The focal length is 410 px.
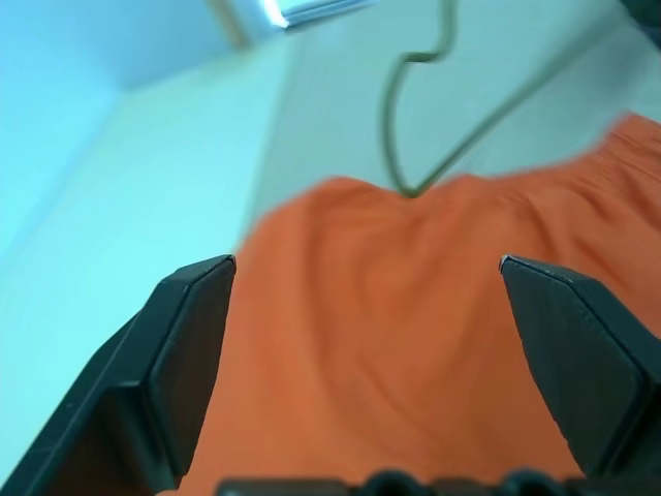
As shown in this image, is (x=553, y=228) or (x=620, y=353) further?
(x=553, y=228)

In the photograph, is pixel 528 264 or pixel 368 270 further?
pixel 368 270

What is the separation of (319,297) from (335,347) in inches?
1.65

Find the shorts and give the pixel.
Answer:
(413, 341)

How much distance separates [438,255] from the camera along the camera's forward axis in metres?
0.283

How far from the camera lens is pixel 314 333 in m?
0.281

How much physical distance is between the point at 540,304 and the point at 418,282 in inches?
7.46

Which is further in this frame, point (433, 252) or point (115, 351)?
point (433, 252)

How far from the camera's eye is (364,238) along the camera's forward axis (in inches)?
12.41

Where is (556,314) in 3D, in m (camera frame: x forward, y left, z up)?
(0.082, -0.046, -0.014)

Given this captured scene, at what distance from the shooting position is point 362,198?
1.099ft

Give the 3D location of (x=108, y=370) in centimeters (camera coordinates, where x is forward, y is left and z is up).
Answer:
(6.2, 3.4, -1.9)

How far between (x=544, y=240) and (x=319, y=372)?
16.5 cm

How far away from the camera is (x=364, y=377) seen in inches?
9.93

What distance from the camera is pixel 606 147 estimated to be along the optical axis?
11.26 inches

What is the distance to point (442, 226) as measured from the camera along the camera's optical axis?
296 millimetres

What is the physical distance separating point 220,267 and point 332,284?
208 mm

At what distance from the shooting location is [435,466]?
0.207 metres
